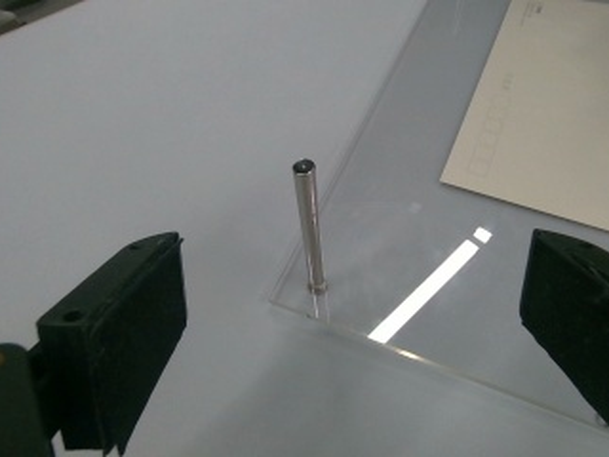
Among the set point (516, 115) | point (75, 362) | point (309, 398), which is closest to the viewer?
point (75, 362)

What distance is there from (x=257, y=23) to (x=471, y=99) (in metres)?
0.157

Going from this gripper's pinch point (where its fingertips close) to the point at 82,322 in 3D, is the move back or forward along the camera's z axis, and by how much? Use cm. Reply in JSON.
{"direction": "back", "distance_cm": 5.2}

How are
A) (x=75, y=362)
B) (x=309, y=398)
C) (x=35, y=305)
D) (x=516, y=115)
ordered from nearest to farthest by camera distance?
(x=75, y=362) → (x=309, y=398) → (x=35, y=305) → (x=516, y=115)

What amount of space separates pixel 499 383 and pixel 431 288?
4.1 centimetres

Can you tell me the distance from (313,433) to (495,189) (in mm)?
129

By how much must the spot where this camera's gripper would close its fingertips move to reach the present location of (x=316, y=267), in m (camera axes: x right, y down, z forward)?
(-0.007, 0.007, 0.041)

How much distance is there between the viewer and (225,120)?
0.230 metres

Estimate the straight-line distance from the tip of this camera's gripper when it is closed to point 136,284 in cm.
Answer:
5.7

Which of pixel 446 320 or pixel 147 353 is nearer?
pixel 147 353

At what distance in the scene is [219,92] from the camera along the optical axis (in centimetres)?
24.5

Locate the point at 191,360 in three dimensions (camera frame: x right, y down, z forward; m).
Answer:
(-0.042, 0.050, 0.155)

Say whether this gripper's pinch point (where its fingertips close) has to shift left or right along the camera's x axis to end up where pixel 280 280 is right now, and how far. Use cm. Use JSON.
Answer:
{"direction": "left", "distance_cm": 2.1}

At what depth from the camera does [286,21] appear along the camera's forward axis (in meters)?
0.284

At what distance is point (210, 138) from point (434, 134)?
0.386 ft

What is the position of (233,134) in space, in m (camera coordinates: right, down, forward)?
(-0.038, -0.051, 0.223)

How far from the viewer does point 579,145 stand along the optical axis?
19.5 cm

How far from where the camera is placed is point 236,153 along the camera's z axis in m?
0.215

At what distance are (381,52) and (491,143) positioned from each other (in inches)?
3.76

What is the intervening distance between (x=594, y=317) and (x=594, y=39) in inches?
9.46

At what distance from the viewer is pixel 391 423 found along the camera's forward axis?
137 mm

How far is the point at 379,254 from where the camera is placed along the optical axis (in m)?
0.173

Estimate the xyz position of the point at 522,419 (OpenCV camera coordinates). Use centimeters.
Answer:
(7.2, 6.3, 13.4)

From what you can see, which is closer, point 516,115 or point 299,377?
point 299,377

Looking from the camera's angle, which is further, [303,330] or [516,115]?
[516,115]

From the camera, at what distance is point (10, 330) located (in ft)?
0.556

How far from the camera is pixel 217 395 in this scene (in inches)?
5.79
